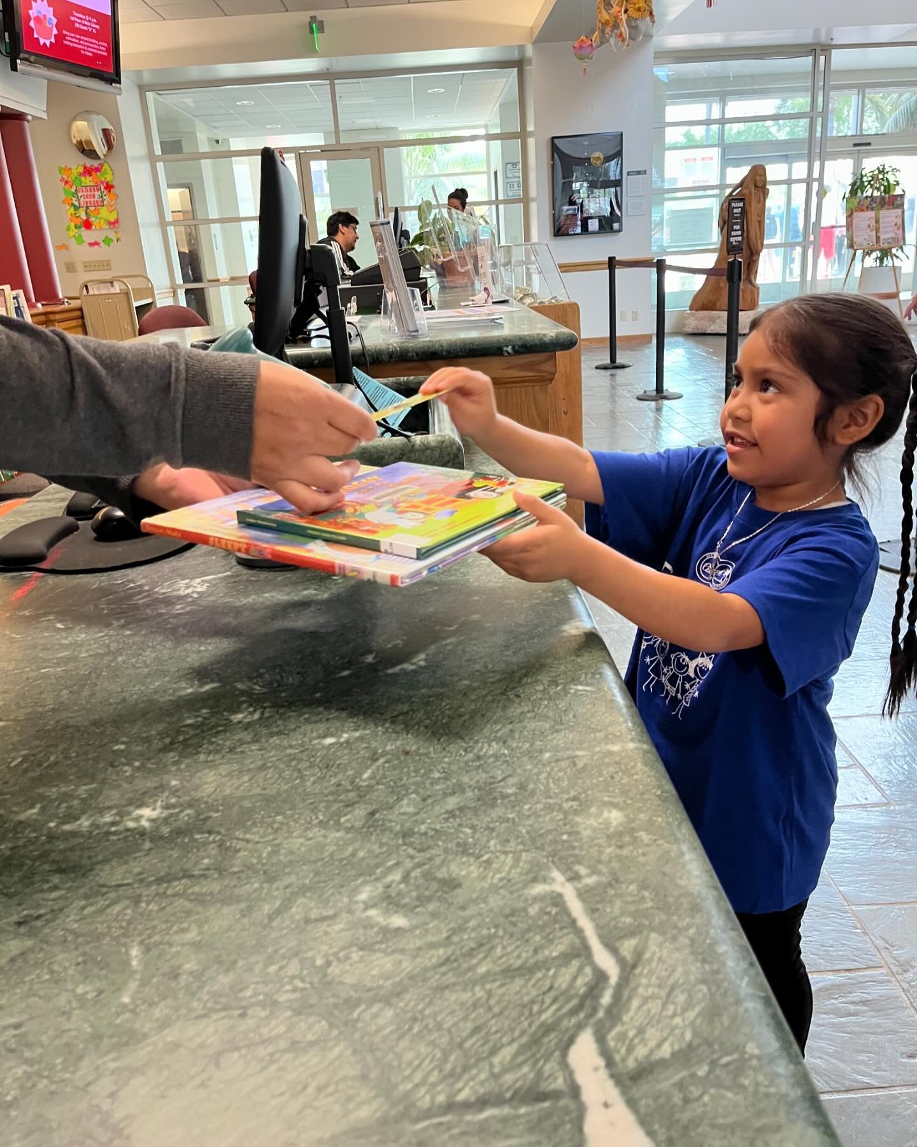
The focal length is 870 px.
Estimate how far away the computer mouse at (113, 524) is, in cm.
113.7
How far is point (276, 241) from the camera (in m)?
1.279
